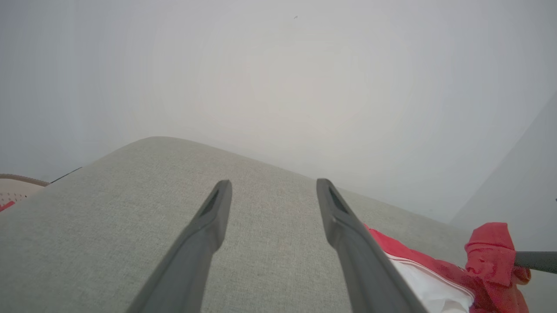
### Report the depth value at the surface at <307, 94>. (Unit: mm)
608 mm

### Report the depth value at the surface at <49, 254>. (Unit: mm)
201 mm

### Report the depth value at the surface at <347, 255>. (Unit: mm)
70 mm

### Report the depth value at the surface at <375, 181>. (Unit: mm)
709 mm

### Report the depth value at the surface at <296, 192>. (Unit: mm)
416 mm

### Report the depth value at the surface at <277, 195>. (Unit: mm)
391 mm

